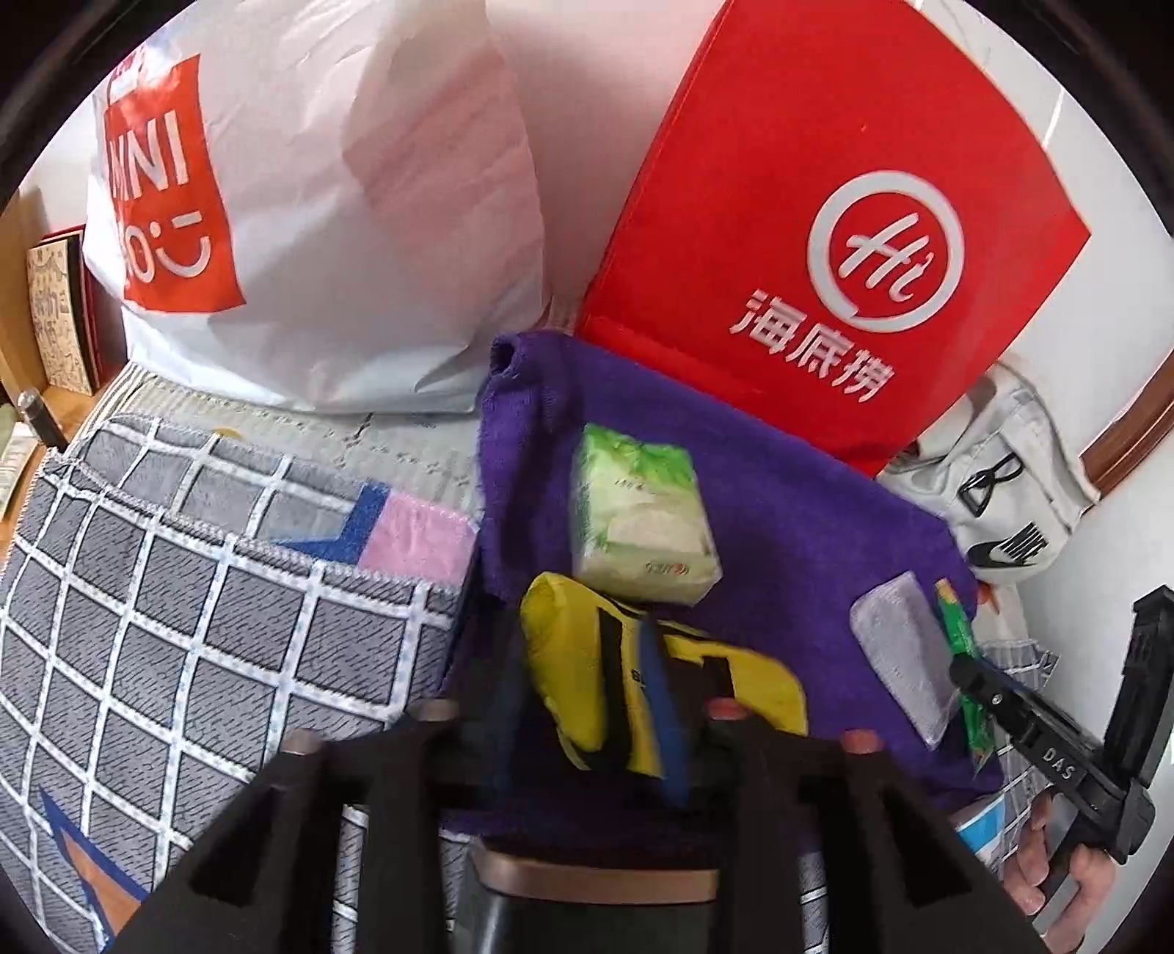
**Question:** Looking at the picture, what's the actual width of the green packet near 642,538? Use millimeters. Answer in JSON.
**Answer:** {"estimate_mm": 55}

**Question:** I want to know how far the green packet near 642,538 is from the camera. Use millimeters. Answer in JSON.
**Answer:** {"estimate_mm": 162}

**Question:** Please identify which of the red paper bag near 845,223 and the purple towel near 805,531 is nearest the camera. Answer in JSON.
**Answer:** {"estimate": "red paper bag"}

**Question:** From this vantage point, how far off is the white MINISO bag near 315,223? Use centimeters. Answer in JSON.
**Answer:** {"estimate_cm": 8.7}

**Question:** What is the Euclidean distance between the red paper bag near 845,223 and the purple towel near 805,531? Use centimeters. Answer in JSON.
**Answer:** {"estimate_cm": 17.2}

